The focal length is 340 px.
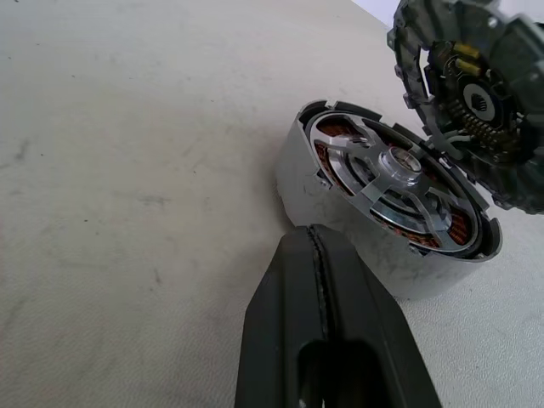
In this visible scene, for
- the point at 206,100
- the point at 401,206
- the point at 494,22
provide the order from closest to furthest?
1. the point at 494,22
2. the point at 401,206
3. the point at 206,100

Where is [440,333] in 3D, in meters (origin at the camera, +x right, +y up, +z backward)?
(0.060, -0.047, -0.121)

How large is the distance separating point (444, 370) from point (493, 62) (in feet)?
0.322

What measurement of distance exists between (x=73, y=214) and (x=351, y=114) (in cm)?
12.0

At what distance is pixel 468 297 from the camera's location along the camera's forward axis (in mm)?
143

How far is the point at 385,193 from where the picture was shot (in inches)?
4.83

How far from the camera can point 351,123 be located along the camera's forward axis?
6.02 inches

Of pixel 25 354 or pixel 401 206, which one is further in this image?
pixel 401 206

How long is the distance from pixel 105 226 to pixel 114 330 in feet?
0.107

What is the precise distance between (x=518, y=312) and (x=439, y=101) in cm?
9.9

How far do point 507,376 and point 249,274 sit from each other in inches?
3.90

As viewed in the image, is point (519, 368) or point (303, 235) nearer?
point (303, 235)

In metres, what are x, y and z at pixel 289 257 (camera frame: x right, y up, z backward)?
(0.003, -0.011, -0.073)

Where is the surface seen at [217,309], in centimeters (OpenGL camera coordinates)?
(-1.6, -3.0, -9.5)

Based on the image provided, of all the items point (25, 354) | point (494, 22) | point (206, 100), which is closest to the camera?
point (25, 354)

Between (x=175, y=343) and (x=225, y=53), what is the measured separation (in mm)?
189

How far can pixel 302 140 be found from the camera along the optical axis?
12.3cm

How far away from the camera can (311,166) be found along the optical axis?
11.5 cm

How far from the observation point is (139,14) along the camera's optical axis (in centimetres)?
20.9

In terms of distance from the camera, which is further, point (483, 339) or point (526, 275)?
point (526, 275)

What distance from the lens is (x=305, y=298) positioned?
0.063 meters

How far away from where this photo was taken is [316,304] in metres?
0.062

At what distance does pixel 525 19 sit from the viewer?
8.6 centimetres
